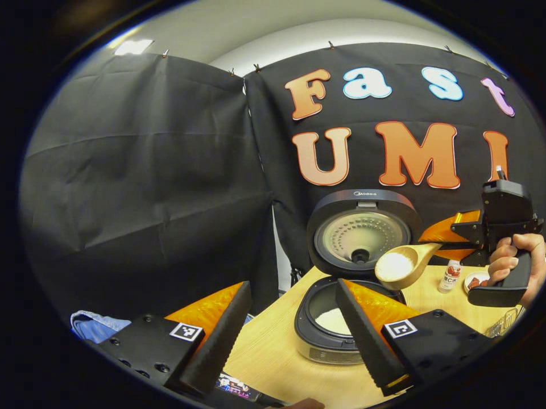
### camera to the rice cooker @ column 331, row 335 distance pls
Reply in plain English.
The estimated depth of the rice cooker @ column 331, row 335 from the camera is 22.7 cm.

### Taking the spot at pixel column 379, row 207 as the reference, how far behind it is the spot at pixel column 408, row 192 in depth? Reply in plain English.
The front-to-back separation from the spot at pixel column 379, row 207 back to the spot at pixel column 408, row 192 is 32.0 cm.

### depth from camera for the spot at pixel column 234, row 330
Reply in plain English.
Seen from the camera, the spot at pixel column 234, row 330 lies at a depth of 9.0 cm.

### Which sits in front relative to the camera, the spot at pixel column 140, row 220 or the spot at pixel column 162, row 194? Reply in plain English.
Looking at the spot at pixel column 140, row 220 and the spot at pixel column 162, row 194, the camera sits closer to the spot at pixel column 140, row 220.

